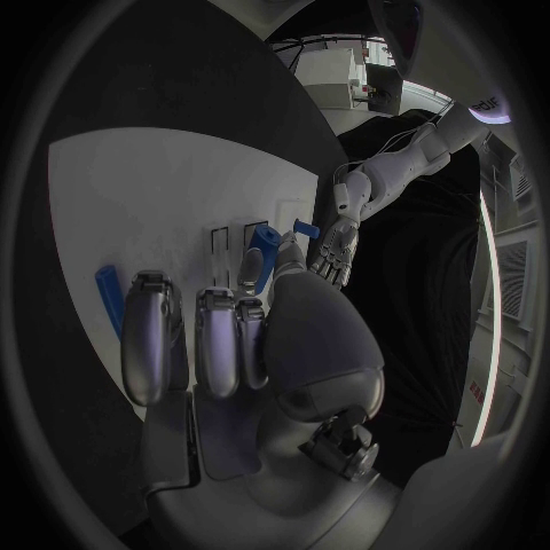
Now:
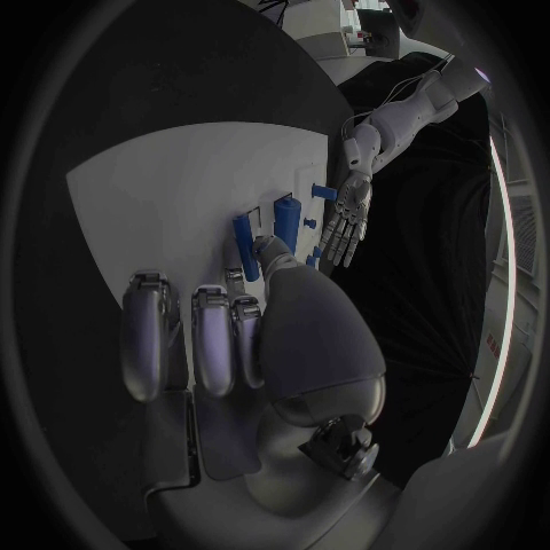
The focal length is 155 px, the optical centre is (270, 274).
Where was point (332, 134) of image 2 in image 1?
[323, 176]
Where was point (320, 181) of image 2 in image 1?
[304, 218]
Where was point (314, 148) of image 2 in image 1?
[302, 184]
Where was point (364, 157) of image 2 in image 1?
[353, 203]
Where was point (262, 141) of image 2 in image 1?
[247, 164]
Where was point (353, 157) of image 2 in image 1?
[342, 202]
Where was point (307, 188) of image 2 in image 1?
[289, 222]
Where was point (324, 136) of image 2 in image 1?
[315, 176]
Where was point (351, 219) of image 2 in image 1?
[335, 263]
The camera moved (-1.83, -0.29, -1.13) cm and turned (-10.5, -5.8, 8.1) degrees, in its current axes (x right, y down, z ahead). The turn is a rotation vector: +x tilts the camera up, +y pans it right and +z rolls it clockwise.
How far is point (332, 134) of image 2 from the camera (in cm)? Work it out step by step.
In image 1: (323, 176)
Lens distortion: too large to triangulate
Depth: about 32.9 cm
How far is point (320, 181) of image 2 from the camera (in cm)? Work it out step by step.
In image 1: (304, 218)
Lens distortion: too large to triangulate
Depth: about 31.2 cm
